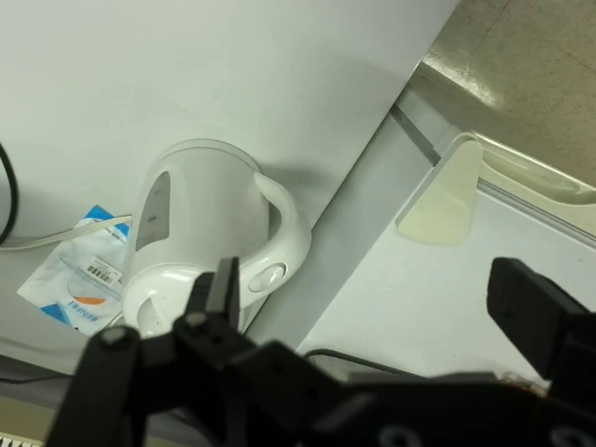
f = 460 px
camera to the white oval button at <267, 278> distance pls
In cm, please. 38.9 centimeters
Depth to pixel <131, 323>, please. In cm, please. 39.7 centimeters
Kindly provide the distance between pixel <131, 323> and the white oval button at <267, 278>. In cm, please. 12.8 centimeters
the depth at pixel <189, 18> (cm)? 48.9 centimeters
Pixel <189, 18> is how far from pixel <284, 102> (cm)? 13.7 centimeters
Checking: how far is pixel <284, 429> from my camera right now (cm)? 8.4 centimeters
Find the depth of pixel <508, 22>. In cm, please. 117.0 centimeters
